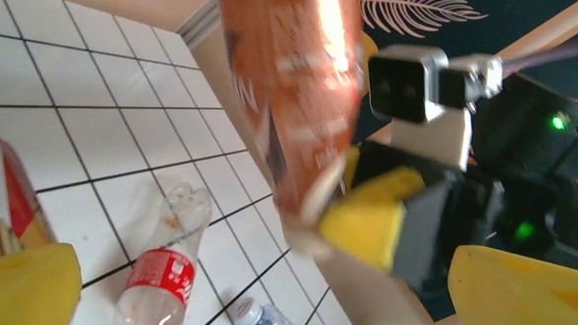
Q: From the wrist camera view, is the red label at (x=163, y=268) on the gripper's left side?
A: yes
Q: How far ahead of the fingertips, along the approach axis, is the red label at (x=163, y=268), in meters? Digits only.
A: 0.197
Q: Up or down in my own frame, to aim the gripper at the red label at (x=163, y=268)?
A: down
